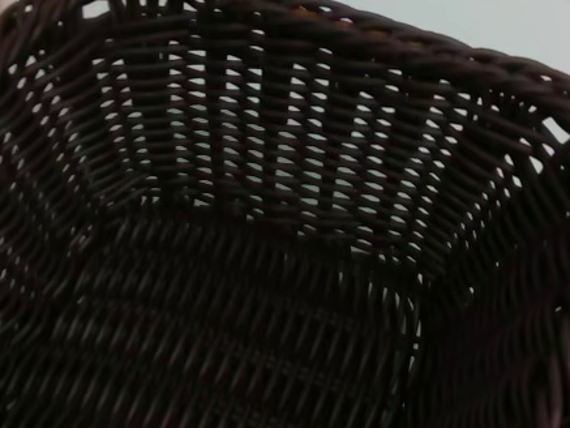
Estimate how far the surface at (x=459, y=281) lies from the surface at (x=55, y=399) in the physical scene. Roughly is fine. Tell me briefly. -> From the surface at (x=55, y=399) to the surface at (x=459, y=281) it is 0.16 m.
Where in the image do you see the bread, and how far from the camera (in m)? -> This photo doesn't show any bread.
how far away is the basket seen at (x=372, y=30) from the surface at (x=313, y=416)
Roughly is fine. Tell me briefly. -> The estimated distance from the basket seen at (x=372, y=30) to the surface at (x=313, y=416) is 0.14 m.
